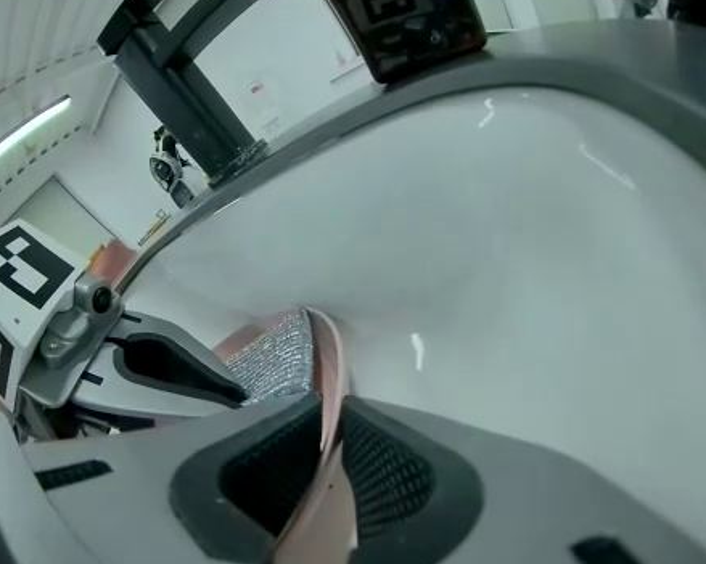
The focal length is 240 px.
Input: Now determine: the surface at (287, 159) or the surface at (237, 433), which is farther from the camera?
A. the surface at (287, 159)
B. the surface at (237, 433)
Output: A
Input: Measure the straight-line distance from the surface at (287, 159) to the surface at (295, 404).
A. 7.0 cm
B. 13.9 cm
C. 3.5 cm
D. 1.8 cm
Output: B
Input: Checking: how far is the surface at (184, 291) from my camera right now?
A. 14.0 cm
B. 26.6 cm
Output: B
